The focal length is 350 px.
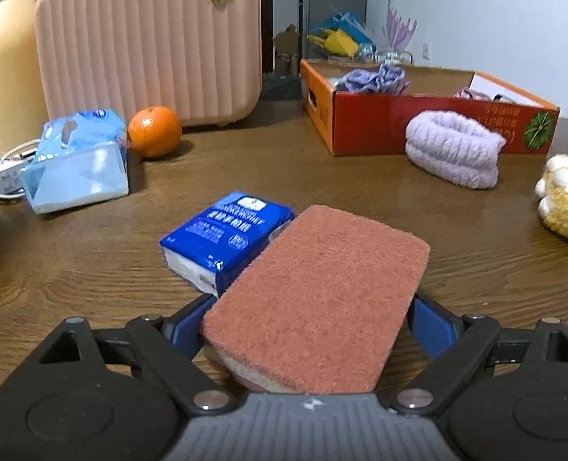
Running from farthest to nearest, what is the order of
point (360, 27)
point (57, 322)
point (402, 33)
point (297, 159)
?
point (360, 27)
point (402, 33)
point (297, 159)
point (57, 322)

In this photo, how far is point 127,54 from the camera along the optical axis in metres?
0.35

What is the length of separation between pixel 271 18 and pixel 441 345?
4.76m

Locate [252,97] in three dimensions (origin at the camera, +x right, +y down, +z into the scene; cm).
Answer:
(-4.2, -16.6, 41.5)

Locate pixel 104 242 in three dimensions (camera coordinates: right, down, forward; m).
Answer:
(-0.141, 0.010, 0.247)

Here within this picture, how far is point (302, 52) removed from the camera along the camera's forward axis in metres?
2.69

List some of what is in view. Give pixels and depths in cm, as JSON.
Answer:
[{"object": "lavender headband", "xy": [454, 154], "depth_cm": 28.5}, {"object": "open red cardboard box", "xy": [363, 121], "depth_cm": 33.3}, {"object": "blue tissue bag", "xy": [77, 163], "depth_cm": 26.7}, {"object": "blue tissue pack", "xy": [228, 233], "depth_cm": 20.8}, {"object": "pink suitcase", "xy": [149, 37], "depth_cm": 34.6}, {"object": "reddish-brown sponge", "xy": [321, 298], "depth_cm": 13.1}]

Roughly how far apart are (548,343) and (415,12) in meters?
2.15

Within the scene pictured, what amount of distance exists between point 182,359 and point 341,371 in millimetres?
54

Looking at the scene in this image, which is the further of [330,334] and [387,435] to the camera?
[330,334]

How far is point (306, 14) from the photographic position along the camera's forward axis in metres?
2.48

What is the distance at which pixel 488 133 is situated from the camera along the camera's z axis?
290 millimetres

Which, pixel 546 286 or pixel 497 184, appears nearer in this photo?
pixel 546 286

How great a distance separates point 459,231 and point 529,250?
61 millimetres

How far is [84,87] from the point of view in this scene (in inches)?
14.42

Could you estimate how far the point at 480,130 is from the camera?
29.5 centimetres

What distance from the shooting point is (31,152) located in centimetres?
38.9

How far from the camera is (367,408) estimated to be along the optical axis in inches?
2.30
